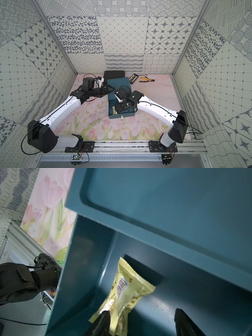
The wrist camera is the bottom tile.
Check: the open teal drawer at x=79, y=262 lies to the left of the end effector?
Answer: Yes.
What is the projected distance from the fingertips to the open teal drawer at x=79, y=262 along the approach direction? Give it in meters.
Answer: 0.023 meters.
